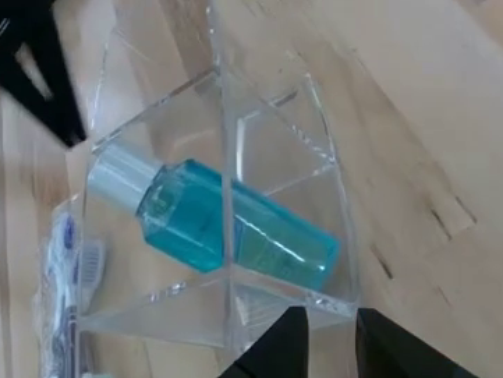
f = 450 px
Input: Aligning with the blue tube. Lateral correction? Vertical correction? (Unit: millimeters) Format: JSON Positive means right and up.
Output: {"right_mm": -35, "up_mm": 7}
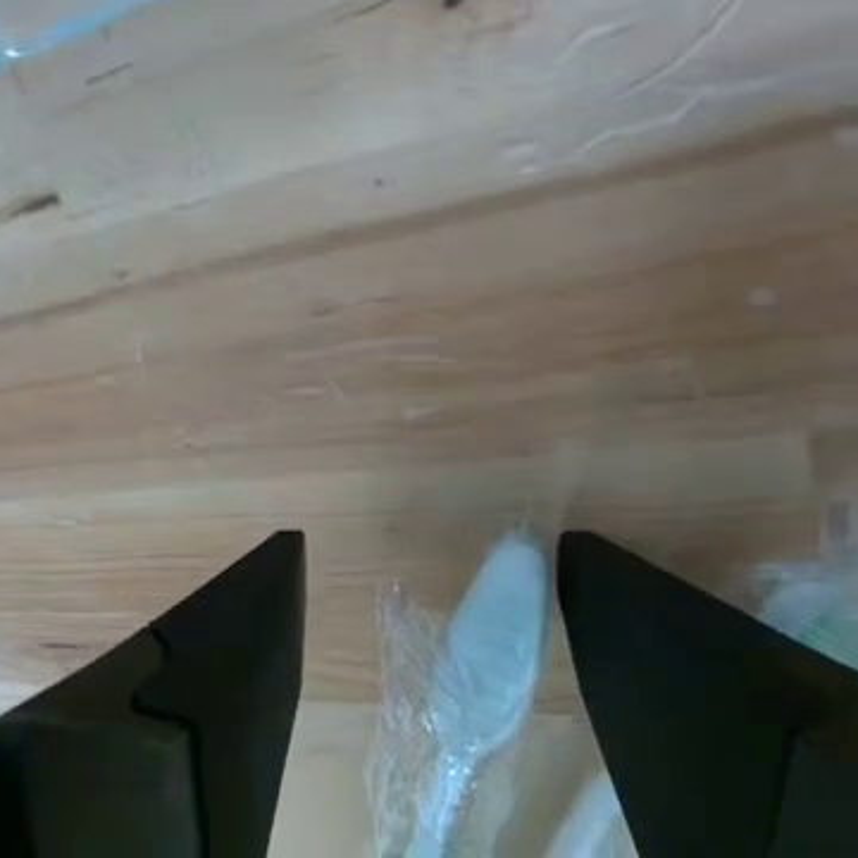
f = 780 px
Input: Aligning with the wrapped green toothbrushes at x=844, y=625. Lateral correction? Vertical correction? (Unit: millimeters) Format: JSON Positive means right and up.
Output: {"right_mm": 51, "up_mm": -2}
